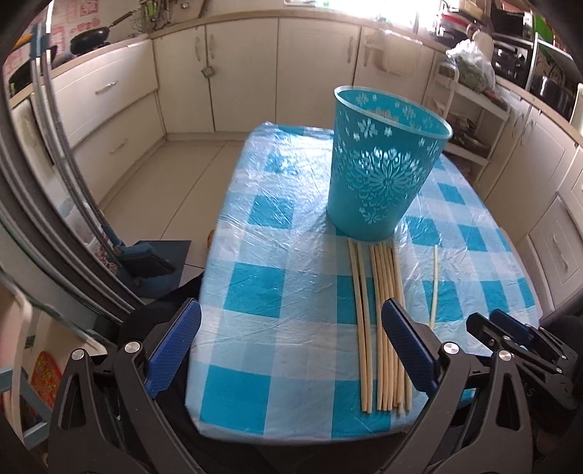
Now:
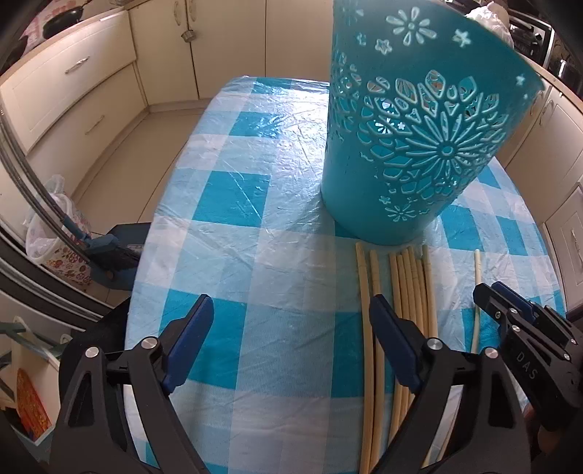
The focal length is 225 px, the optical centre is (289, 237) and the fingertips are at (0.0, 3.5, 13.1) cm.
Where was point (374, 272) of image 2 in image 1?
[359, 255]
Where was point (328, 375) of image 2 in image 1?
[334, 309]
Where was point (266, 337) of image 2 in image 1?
[297, 287]
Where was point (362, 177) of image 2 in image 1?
[349, 198]
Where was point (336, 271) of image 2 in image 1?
[336, 254]
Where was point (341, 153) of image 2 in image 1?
[338, 186]
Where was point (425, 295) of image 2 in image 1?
[393, 270]
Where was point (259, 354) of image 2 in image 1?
[293, 296]
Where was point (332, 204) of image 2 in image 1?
[333, 216]
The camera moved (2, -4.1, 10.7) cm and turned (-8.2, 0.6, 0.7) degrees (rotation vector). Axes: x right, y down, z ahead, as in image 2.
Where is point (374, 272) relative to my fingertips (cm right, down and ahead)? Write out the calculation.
Same point in image 1: (359, 255)
Lens distortion: small
Without the rotation = (359, 255) rotated by (8.2, -0.6, -0.7) degrees = (356, 222)
Parallax in y = 222 − 272 = -50 px
Pixels from centre = 222 − 237 = -15 px
Depth = (focal length × move down − pixels from centre × move ahead) / parallax = (225 × (-4.1) − (-15) × 10.7) / (-50) = (-922.5 − (-160.5)) / (-50) = -762 / (-50) = 15.2 cm
Right of the camera ≈ 6.0 cm
Down from the camera ≈ 2.5 cm
From the fingertips = (right, down, depth) − fingertips = (6.0, 2.5, 15.2) − (0.0, 3.5, 13.1) = (6.0, -1.0, 2.1) cm
Would closing now pinch that exact spot? no
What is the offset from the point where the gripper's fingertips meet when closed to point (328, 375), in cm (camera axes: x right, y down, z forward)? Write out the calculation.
Same point in image 1: (334, 309)
Lens distortion: too large to triangulate
Depth ≈ 11.4 cm
Right of the camera ≈ 2.3 cm
Down from the camera ≈ 8.2 cm
From the fingertips = (right, down, depth) − fingertips = (2.3, 8.2, 11.4) − (0.0, 3.5, 13.1) = (2.3, 4.7, -1.7) cm
Would closing now pinch that exact spot? no
